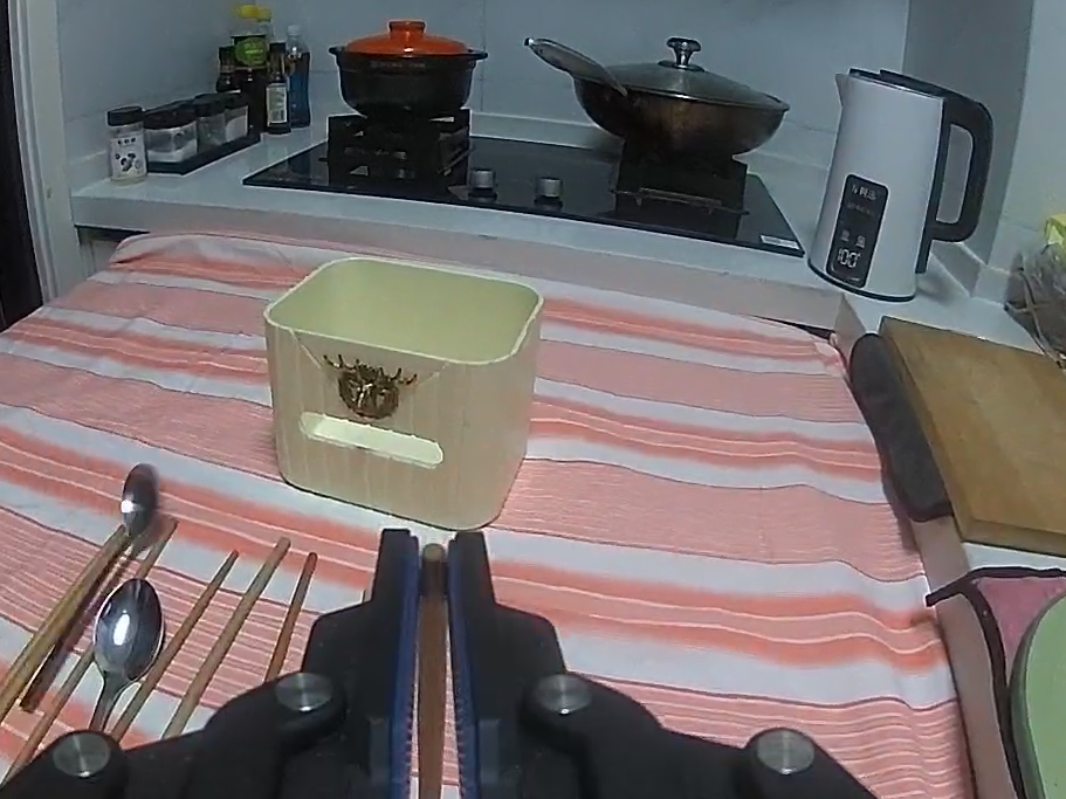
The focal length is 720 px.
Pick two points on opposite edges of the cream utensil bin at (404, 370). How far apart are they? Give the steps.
Physical size ≈ 18.0 cm
Edge pixels: (378, 509), (411, 263)
Size in pixels = sqrt((411 - 378)^2 + (509 - 263)^2) = 248 px
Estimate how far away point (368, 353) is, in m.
0.415
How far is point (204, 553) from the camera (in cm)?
42.7
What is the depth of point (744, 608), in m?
0.385
